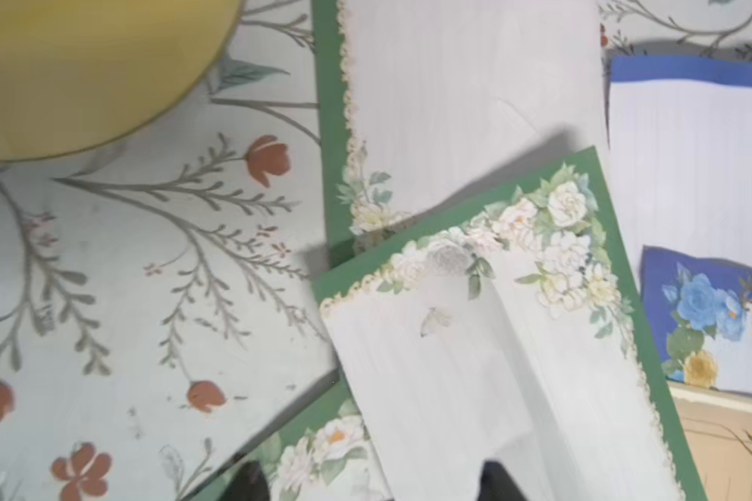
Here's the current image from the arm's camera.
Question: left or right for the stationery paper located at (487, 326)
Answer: Right, as far as I can tell.

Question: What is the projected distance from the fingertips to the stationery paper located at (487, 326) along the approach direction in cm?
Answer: That'd be 9.0 centimetres.

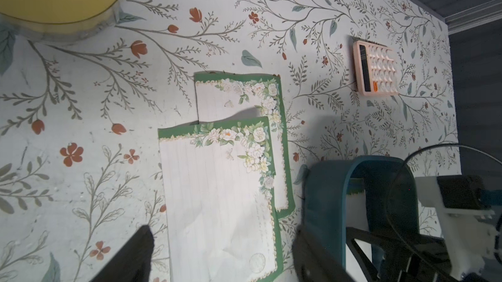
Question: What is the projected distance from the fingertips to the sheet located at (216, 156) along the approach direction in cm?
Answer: That'd be 12.2 centimetres.

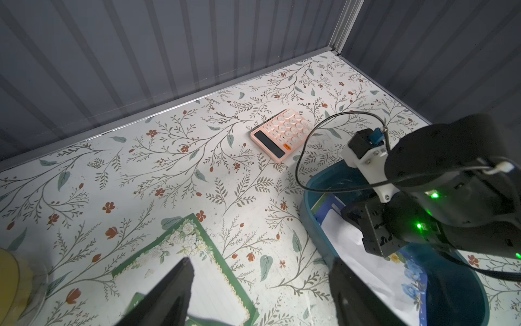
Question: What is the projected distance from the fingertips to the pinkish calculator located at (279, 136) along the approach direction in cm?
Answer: That'd be 30.5 centimetres.

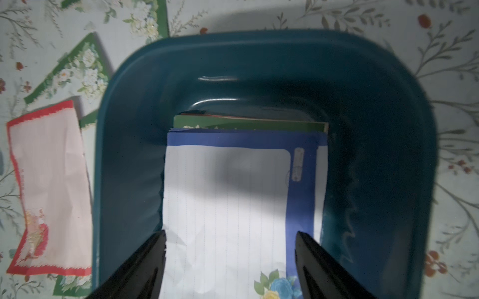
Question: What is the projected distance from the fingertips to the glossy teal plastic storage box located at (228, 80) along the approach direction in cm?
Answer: That'd be 6.8 centimetres.

